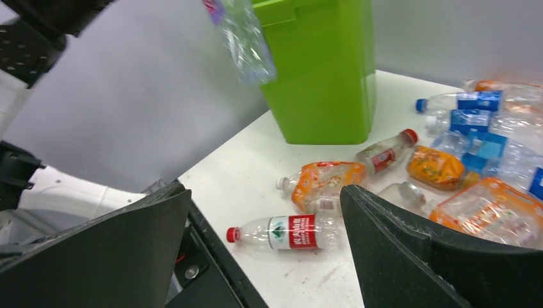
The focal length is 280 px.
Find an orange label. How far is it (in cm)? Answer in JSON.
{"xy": [436, 168], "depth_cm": 51.7}
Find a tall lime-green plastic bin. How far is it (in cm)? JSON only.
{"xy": [319, 96], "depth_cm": 62.2}
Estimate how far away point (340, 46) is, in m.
0.516
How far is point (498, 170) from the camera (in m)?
0.500
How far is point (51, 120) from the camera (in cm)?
64.4
